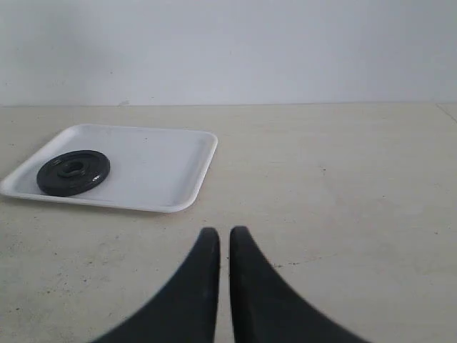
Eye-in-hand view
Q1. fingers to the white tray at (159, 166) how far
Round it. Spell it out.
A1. Thirty-nine centimetres.

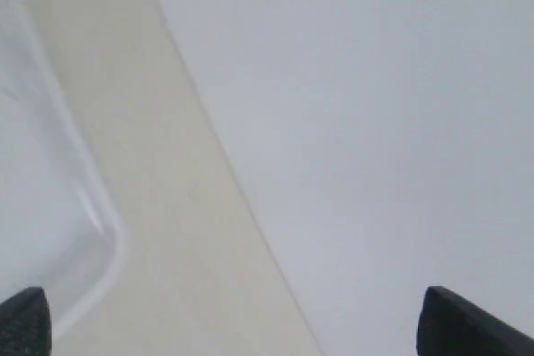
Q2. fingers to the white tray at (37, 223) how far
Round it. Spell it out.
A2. Fifteen centimetres.

